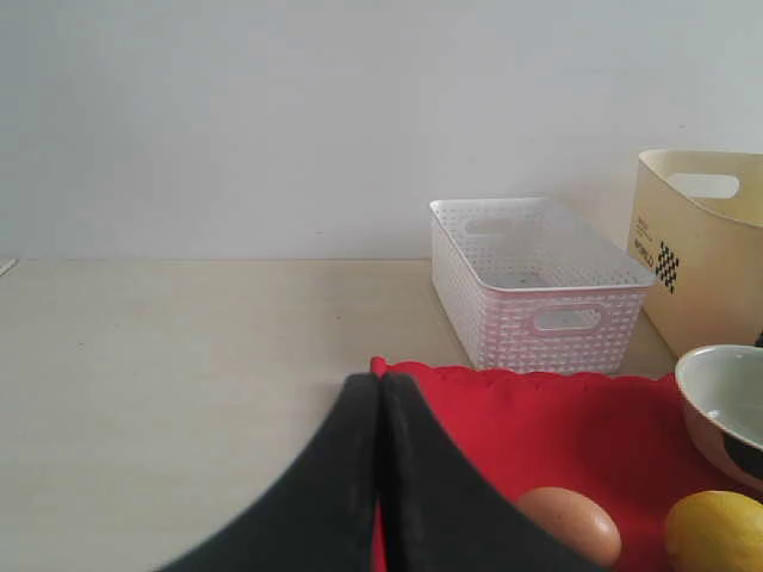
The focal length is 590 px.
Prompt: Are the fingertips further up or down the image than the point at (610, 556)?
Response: Up.

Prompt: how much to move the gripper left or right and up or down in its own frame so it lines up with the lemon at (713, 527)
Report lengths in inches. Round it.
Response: 7 inches to the right; 6 inches down.

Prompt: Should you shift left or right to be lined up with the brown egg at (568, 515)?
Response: Right.

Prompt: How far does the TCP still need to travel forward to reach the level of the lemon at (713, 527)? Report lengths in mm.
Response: 132 millimetres.

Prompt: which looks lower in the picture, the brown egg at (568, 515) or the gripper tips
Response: The brown egg at (568, 515).

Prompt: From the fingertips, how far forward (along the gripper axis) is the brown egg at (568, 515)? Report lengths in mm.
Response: 137 millimetres.

